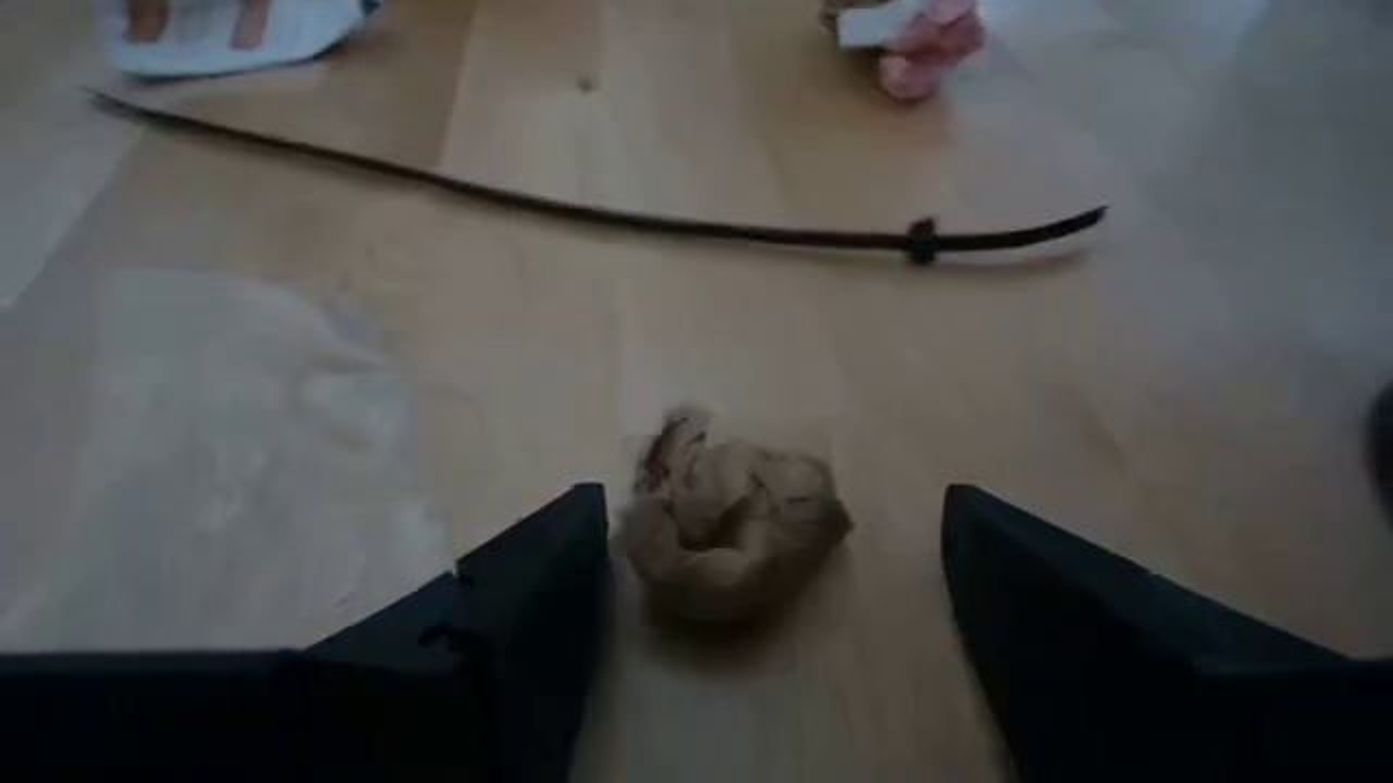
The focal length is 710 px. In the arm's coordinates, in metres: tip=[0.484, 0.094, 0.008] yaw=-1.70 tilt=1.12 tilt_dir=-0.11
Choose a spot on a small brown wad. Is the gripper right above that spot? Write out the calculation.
Small brown wad: at (730, 527)
Going straight down, the gripper lands at: (770, 514)
Gap right in the picture ≈ -0.007 m
Gap up in the picture ≈ -0.011 m
Picture right, in the arm's axes = (cos(yaw), sin(yaw)) = (cos(-1.70), sin(-1.70)) = (-0.129, -0.992)
Picture up, in the arm's axes = (-sin(yaw), cos(yaw)) = (0.992, -0.129)
Move = gap right × picture right + gap up × picture up = -0.007 × (-0.129, -0.992) + (-0.011) × (0.992, -0.129) = (-0.010, 0.008) m
Target = tip + move = (0.484, 0.094) + (-0.010, 0.008) = (0.474, 0.102) m
Length of the move = √((-0.010)² + 0.008²) = 0.013 m
Lined up (within 0.02 m)? 0.013 < 0.02, so yes
